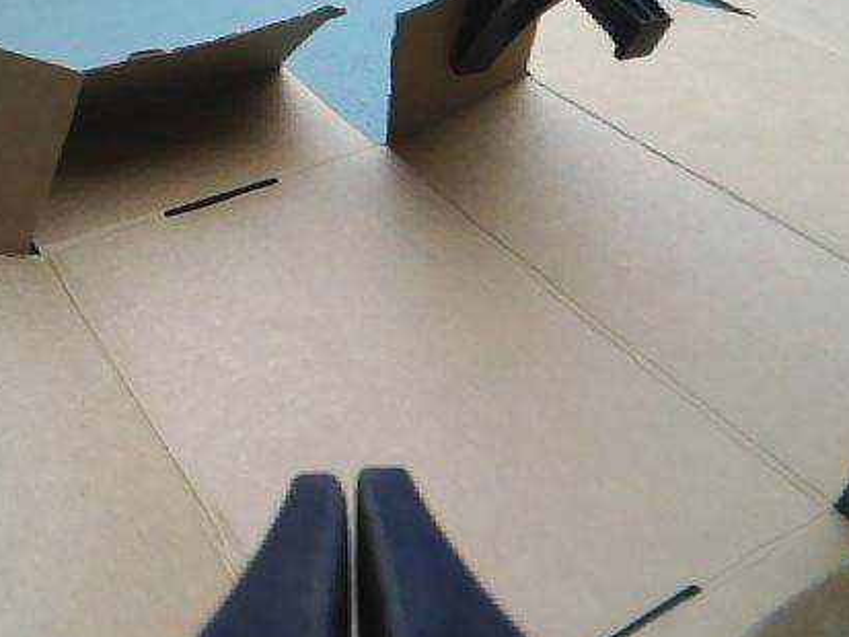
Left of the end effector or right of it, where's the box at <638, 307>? It's right for the box at <638, 307>.
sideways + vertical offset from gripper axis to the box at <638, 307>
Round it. It's 5 in right and 4 in down in the gripper's frame.
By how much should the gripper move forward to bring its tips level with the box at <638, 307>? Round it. It's 11 in.
